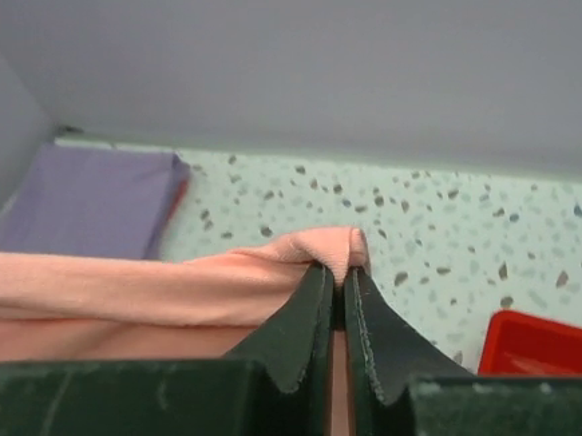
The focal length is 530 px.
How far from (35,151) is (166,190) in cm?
38.6

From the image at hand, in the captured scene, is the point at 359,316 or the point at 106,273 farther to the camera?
the point at 106,273

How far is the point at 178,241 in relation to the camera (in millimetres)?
829

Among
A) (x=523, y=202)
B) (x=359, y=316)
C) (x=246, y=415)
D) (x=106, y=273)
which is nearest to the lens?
(x=246, y=415)

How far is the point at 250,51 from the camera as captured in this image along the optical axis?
2.527 feet

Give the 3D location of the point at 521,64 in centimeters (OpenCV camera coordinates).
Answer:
(29.4, -19.6, 64.2)

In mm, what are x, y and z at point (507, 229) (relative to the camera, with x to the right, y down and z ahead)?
(303, 16, 712)

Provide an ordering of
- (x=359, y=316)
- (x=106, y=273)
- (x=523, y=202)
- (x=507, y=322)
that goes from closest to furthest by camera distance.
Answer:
(x=359, y=316), (x=106, y=273), (x=507, y=322), (x=523, y=202)

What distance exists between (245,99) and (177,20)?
15.7cm

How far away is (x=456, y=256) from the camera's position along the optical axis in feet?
2.315

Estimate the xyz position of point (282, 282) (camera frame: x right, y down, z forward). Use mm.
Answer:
(-2, 19, 157)

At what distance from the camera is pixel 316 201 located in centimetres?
81.6

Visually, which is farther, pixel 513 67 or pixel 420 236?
pixel 420 236

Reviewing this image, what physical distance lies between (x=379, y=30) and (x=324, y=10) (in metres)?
0.076

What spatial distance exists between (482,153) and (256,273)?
0.703 metres

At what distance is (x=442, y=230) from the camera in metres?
0.735

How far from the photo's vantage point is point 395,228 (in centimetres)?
75.4

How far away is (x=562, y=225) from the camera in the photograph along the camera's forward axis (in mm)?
695

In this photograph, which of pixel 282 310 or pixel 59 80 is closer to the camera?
pixel 282 310

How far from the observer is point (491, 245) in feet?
2.303

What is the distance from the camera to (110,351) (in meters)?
0.178

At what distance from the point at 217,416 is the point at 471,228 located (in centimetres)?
74.0

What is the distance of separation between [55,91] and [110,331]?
36.96 inches
